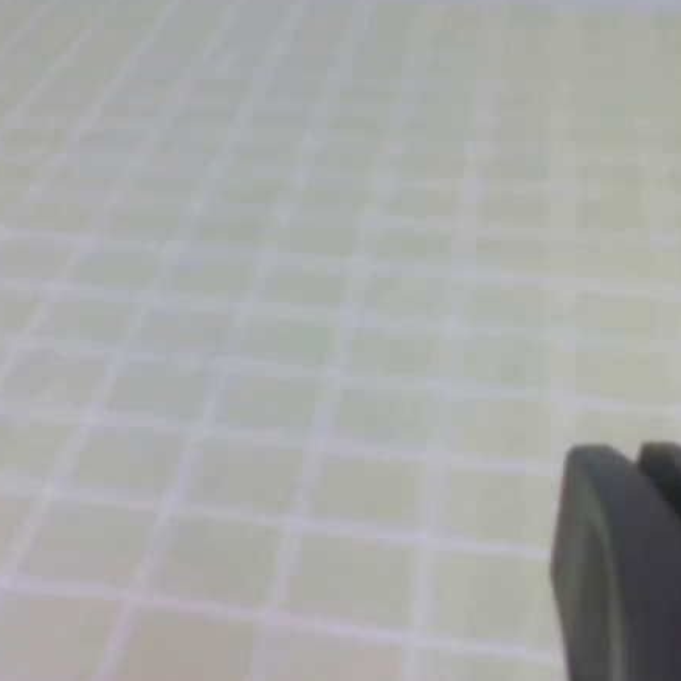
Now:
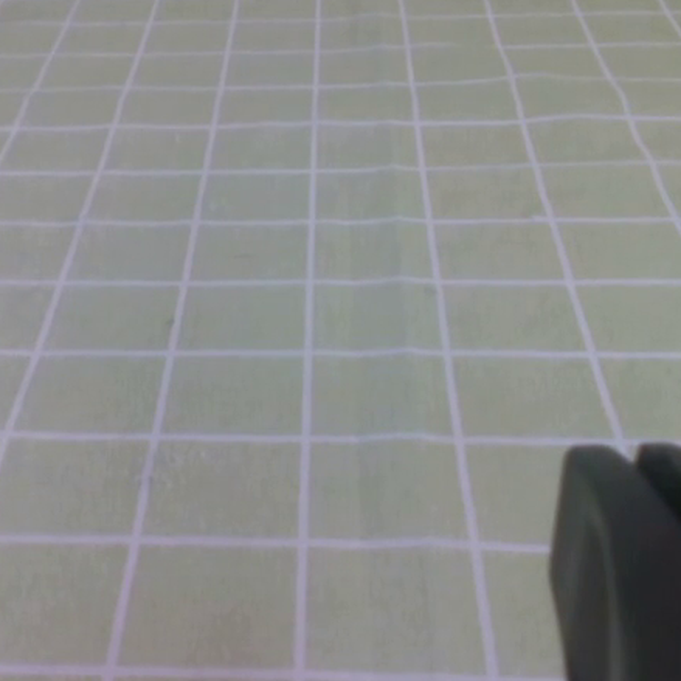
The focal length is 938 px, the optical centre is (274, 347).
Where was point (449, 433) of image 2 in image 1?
hidden
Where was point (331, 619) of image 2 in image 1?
out of view
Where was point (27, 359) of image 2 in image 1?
[161, 515]
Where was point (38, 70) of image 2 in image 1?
[190, 192]
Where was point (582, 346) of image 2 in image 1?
out of view
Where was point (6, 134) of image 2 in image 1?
[157, 260]
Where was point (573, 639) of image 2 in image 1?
on the gripper
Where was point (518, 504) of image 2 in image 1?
out of view
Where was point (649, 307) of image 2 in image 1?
out of view
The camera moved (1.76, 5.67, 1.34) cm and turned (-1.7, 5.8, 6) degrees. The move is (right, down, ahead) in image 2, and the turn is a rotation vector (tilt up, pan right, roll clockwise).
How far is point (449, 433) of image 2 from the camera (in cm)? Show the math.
Same point in image 1: hidden, so can't triangulate
Depth by eye: about 30.8 cm
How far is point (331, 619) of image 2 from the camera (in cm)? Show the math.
Same point in image 1: out of view, so can't triangulate
Depth by eye: about 25.9 cm
